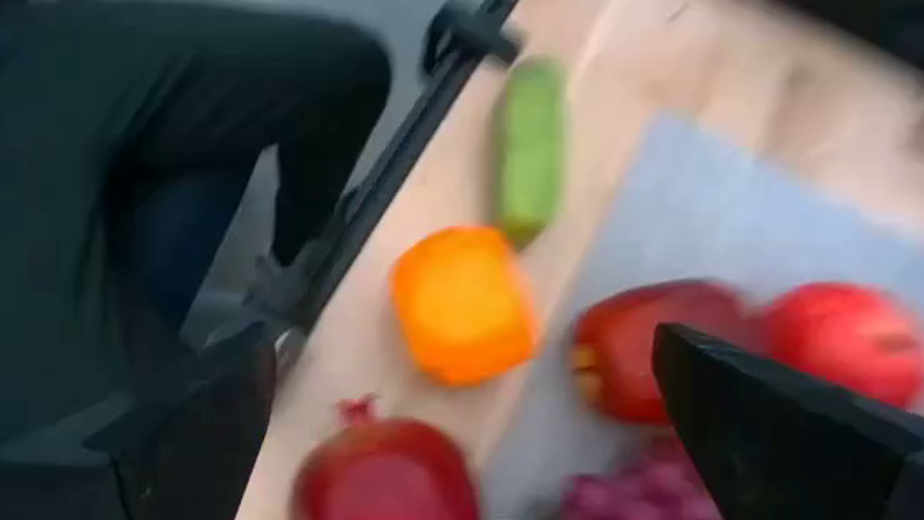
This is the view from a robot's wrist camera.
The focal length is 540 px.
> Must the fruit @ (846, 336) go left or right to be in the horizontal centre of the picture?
left
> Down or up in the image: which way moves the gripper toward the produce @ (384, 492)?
down
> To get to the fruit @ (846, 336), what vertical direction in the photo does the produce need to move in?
up
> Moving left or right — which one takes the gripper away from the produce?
right
